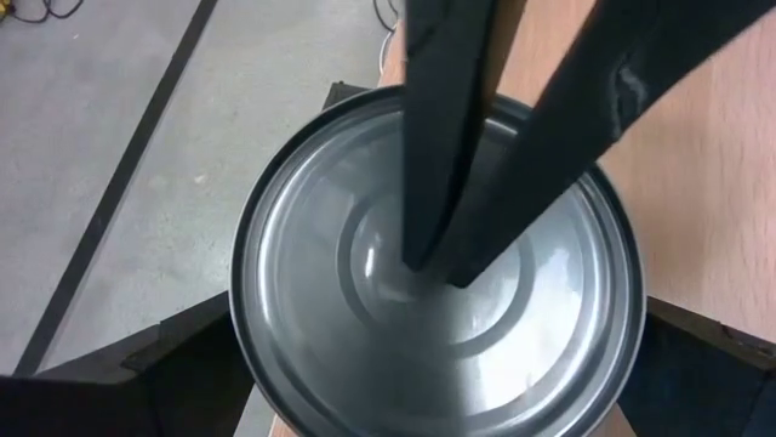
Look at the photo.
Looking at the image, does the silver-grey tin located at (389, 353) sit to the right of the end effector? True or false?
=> false
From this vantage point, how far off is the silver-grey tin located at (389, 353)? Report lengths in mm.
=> 83 mm
